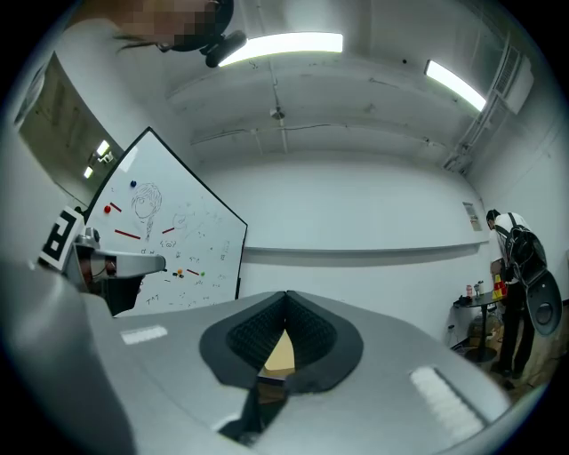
Question: Can you tell how far the point at 225,171 is from the camera? No need to be exact.
Answer: 2.0m.

Question: Please tell me the depth of the point at 250,140 as seen from the camera. No need to be exact.
Answer: 1.9m.

Question: Pick the farther one: the point at 222,162 or the point at 236,204.
Answer: The point at 222,162.

Question: In this picture, how far from the camera is the point at 256,176? No need to be exact.
Answer: 1.9m.

Question: Along the viewing direction, how far away is the point at 335,207? No need to be exact.
Answer: 1.5m.

